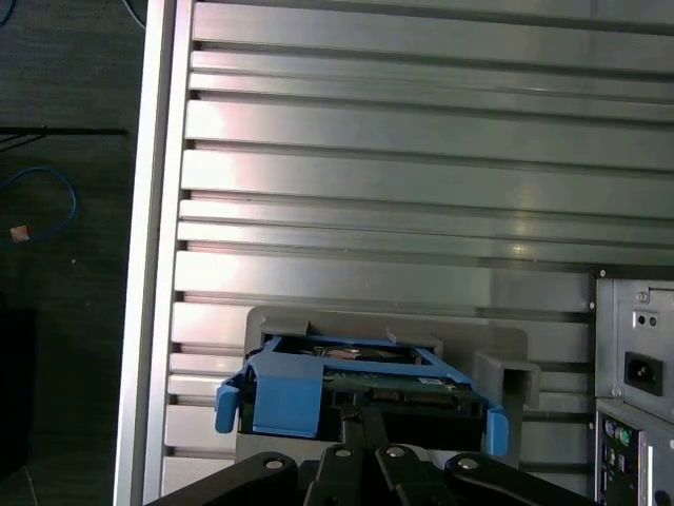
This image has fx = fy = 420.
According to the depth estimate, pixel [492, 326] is 327 mm from the camera.
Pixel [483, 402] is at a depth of 172 mm.
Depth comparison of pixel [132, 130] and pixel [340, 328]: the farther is pixel [132, 130].
